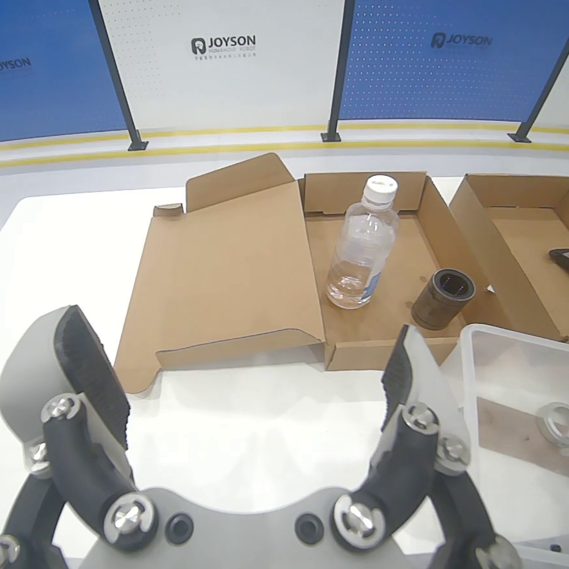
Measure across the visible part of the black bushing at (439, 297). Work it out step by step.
True size: about 5.1 cm
Opposite edges: (426, 285), (457, 314)
Size in the image = sqrt((457 - 426)^2 + (314 - 285)^2) = 42 px
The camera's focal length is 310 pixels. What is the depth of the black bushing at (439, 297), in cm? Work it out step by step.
Depth = focal length * true size / size in the image = 310 * 5.1 / 42 = 37.6 cm
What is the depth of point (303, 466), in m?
0.330
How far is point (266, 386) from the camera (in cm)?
38.3
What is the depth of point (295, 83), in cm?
204.3
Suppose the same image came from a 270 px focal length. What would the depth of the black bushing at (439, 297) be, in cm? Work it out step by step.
Depth = focal length * true size / size in the image = 270 * 5.1 / 42 = 32.8 cm
